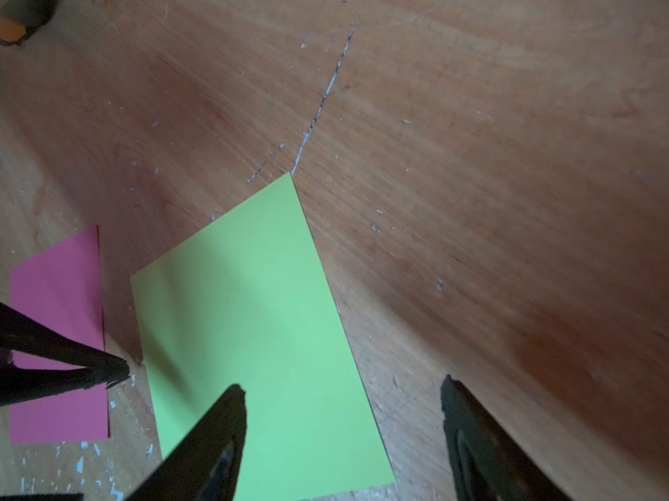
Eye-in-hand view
Compared with the jaws, the paper at <236, 314> is off to the left.
Counting only the direction the gripper points, the paper at <236, 314> is ahead of the jaw tips by 73 millimeters.
